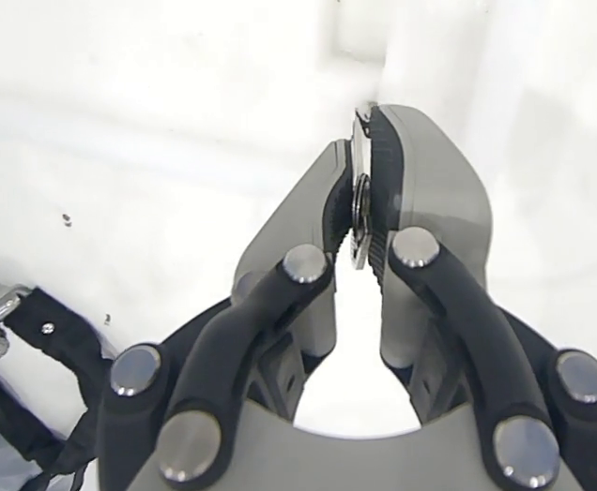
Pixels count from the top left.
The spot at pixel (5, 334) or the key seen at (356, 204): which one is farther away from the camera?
The spot at pixel (5, 334)
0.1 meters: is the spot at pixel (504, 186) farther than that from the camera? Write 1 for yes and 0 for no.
1
